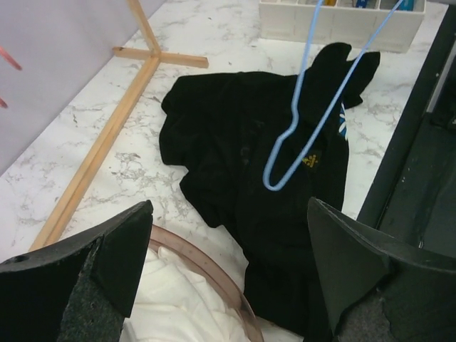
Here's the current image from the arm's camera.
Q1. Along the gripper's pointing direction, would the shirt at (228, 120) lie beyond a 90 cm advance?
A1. no

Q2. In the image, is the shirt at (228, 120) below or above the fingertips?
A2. above

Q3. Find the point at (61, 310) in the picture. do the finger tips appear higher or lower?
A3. higher

